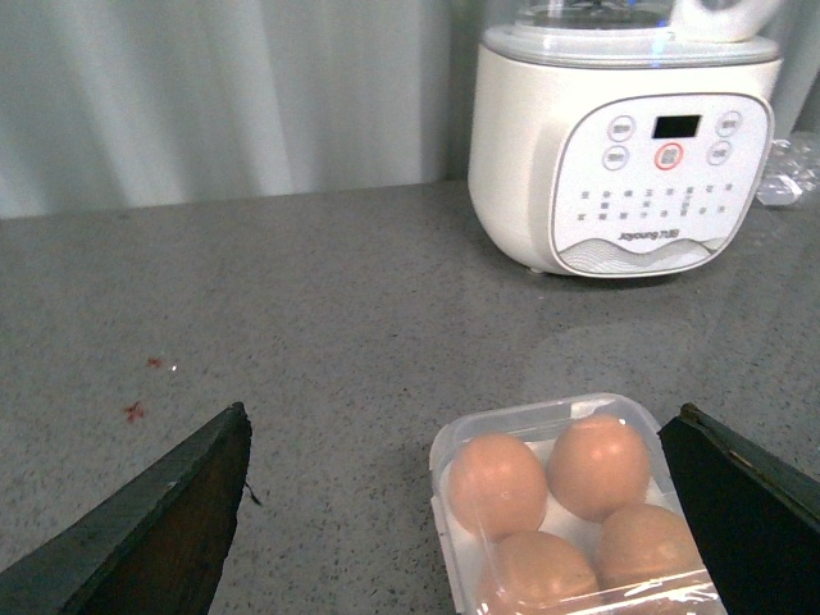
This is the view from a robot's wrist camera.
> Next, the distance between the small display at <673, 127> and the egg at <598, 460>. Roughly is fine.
10 inches
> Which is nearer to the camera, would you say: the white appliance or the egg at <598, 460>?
The egg
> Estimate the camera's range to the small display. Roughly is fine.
13 inches
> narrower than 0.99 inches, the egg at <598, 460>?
No
